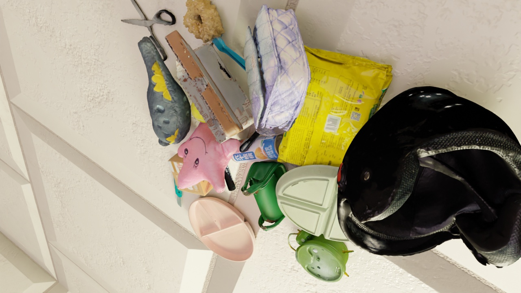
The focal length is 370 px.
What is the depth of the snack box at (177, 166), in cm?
95.5
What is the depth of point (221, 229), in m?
1.059
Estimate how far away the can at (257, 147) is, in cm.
81.4
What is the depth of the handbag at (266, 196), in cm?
82.1
